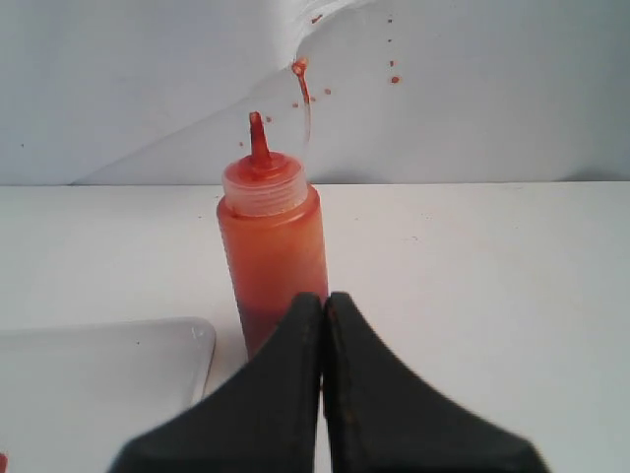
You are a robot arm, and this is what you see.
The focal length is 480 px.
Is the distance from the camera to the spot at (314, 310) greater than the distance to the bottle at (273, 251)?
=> no
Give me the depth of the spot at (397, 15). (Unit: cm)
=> approximately 60.0 cm
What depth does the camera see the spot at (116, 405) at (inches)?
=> approximately 15.4 in
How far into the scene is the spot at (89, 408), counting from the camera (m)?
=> approximately 0.389 m
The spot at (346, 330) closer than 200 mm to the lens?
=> yes
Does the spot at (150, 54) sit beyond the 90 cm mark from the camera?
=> no
